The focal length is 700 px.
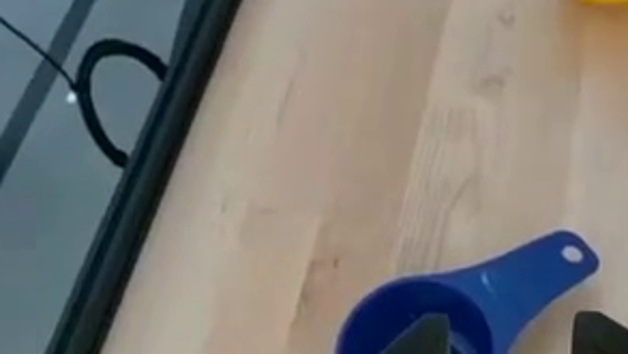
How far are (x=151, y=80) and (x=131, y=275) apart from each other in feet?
4.46

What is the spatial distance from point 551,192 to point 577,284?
78mm

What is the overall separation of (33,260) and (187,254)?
1.36m

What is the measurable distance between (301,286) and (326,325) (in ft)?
0.10

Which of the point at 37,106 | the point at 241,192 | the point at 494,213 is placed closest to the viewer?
the point at 494,213

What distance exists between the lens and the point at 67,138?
185.9 centimetres

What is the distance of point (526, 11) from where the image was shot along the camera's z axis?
456mm

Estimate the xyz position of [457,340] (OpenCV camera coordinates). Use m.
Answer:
(0.071, 0.081, 0.336)

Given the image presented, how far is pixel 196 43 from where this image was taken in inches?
20.39

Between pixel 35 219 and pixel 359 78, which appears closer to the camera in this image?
pixel 359 78

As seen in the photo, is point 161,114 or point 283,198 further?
point 161,114

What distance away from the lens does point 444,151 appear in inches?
16.60

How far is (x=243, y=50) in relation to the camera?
0.52 m

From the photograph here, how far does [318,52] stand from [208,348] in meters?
0.21

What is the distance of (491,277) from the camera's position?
12.73 inches

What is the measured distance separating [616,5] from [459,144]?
5.62 inches

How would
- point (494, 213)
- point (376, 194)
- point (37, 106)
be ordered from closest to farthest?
point (494, 213) < point (376, 194) < point (37, 106)

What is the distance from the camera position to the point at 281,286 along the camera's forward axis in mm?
412

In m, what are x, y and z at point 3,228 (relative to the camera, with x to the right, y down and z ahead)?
(-0.706, 0.126, 1.777)

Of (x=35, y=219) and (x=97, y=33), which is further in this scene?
(x=97, y=33)

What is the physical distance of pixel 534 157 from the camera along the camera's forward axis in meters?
0.40

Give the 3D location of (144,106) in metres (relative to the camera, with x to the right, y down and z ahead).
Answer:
(-0.375, -0.158, 1.720)

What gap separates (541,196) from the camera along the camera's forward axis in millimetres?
383
